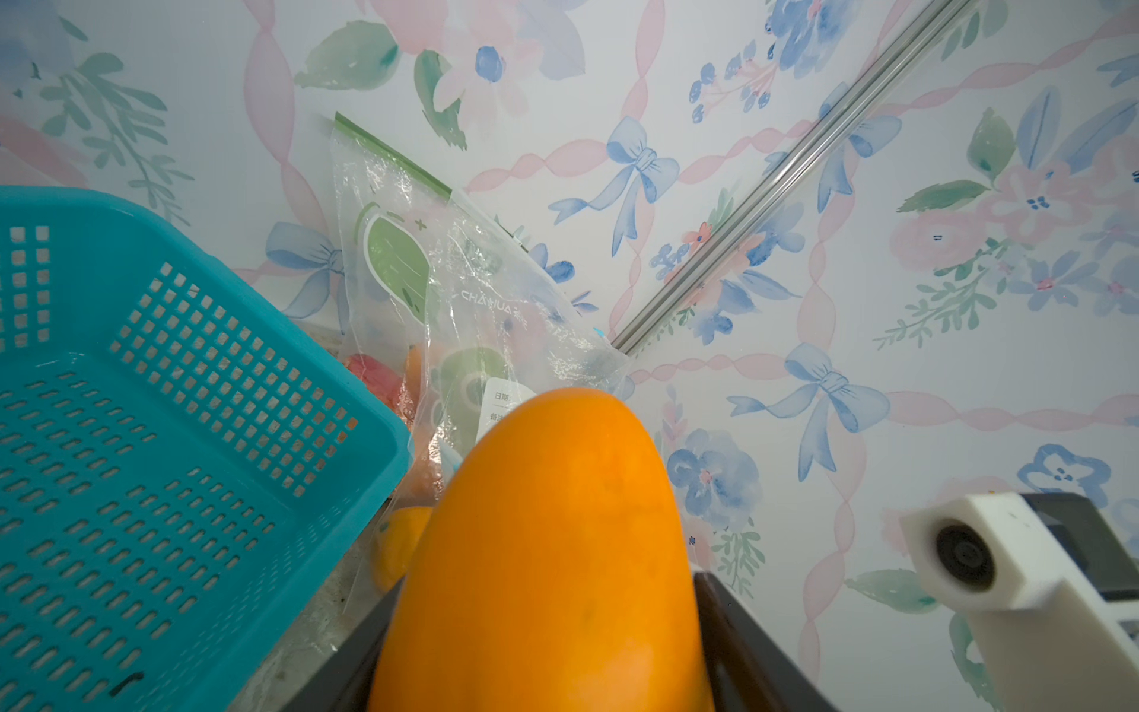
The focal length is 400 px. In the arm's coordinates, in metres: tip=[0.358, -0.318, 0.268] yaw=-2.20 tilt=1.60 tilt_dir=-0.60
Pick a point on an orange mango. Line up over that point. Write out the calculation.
Orange mango: pixel (543, 543)
Spot straight below the gripper: (561, 587)
Error right in the picture ≈ -0.022 m
Error up in the picture ≈ -0.017 m (as if seen from straight overhead; perspective puts the point's pixel above the landing spot)
Picture right, in the arm's axes = (cos(yaw), sin(yaw)) = (cos(-2.20), sin(-2.20)) = (-0.589, -0.808)
Picture up, in the arm's axes = (-sin(yaw), cos(yaw)) = (0.808, -0.589)
Move = error right * picture right + error up * picture up = -0.022 * (-0.589, -0.808) + (-0.017) * (0.808, -0.589) = (-0.001, 0.028) m
Goal = tip + move = (0.358, -0.318) + (-0.001, 0.028) = (0.357, -0.290) m
Distance to move = sqrt((-0.001)^2 + 0.028^2) = 0.028 m
Already lined up (within 0.02 m)? 0.028 >= 0.02, so no
